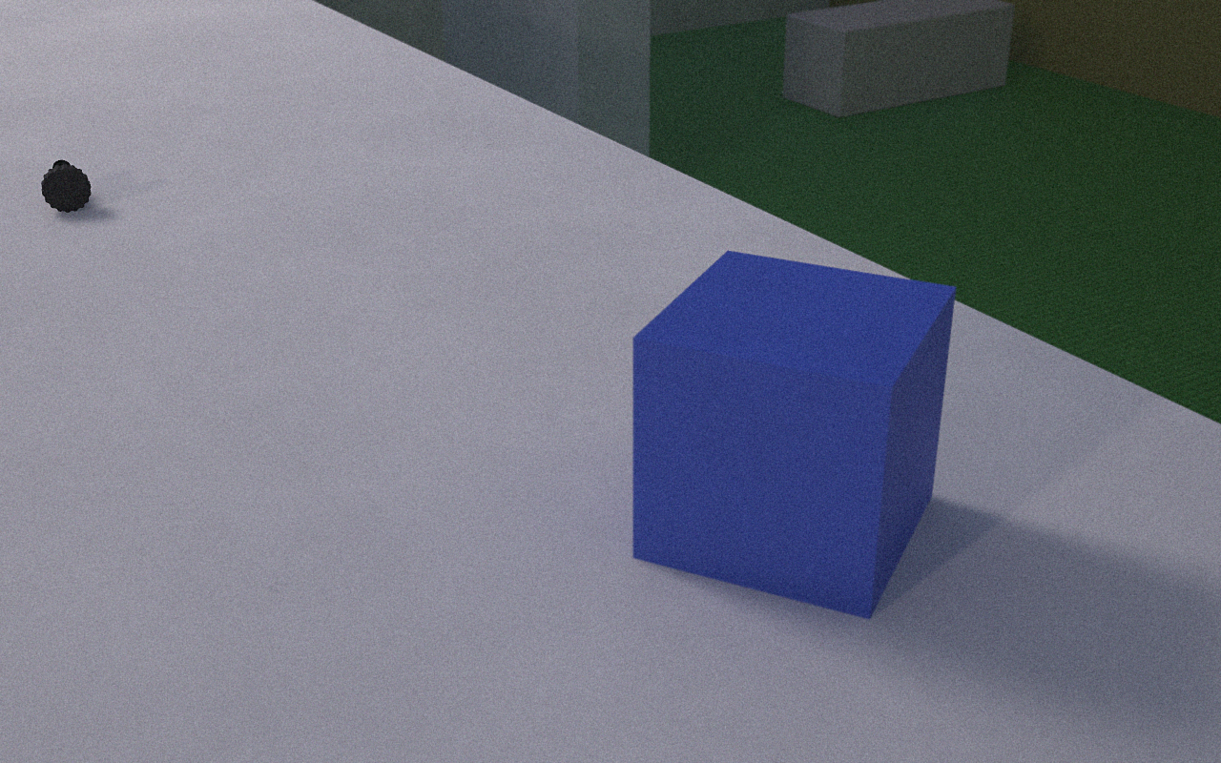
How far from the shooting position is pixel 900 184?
2.771 meters

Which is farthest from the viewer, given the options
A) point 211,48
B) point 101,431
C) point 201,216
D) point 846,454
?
point 211,48

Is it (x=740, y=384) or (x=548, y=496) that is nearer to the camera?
(x=740, y=384)

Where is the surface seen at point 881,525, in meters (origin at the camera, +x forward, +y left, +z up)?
(0.232, -0.046, -0.024)

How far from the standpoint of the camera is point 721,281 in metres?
0.257

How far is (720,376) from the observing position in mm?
231

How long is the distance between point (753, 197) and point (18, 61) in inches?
85.71

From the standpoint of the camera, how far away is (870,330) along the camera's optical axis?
0.778 ft

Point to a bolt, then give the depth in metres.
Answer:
(66, 187), 0.425 metres

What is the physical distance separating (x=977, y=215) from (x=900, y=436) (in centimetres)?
248.3

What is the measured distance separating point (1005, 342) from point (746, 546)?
12.7cm

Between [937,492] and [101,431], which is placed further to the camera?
[101,431]

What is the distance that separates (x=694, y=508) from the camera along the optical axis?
0.244 meters

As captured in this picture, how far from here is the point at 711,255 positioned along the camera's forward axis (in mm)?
393

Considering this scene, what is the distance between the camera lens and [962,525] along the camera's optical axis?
10.42 inches

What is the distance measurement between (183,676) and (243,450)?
0.076 m

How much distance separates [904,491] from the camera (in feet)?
0.806

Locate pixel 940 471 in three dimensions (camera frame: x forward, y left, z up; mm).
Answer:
(283, -68, -19)
